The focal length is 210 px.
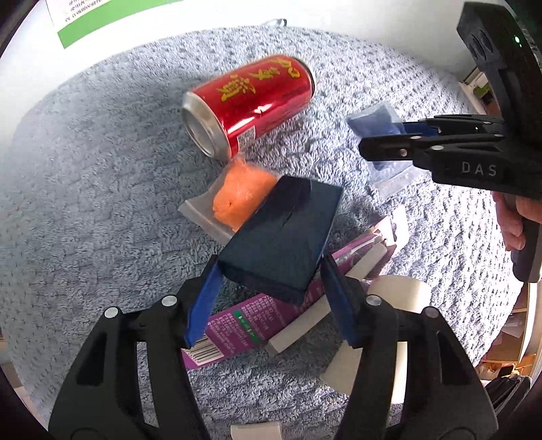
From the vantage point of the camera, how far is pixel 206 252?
0.151 metres

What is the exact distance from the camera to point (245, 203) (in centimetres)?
14.4

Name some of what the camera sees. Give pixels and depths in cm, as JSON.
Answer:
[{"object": "purple printed card package", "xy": [237, 333], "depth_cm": 12.8}, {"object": "grey-blue looped fabric mat", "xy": [101, 210], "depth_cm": 14.5}, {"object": "dark navy rectangular box", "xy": [283, 233], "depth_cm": 11.1}]

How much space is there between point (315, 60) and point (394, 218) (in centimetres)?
24.6

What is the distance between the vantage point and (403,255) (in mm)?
173

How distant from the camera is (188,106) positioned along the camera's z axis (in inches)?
4.89

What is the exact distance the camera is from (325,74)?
0.236m

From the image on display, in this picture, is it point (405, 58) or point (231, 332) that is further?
point (405, 58)

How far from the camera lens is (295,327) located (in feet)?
0.426

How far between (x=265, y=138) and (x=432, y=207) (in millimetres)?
205

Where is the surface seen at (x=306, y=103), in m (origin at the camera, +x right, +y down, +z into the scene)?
(0.030, -0.094, 0.163)

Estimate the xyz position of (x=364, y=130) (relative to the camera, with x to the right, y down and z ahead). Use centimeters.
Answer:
(7.1, -6.2, 14.1)

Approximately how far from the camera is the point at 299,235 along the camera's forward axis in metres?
0.109

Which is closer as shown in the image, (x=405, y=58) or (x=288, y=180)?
(x=288, y=180)

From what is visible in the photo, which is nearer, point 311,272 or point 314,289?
point 311,272

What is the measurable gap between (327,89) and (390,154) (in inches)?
6.19

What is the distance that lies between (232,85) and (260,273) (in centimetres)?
12.2

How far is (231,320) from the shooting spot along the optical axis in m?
0.128
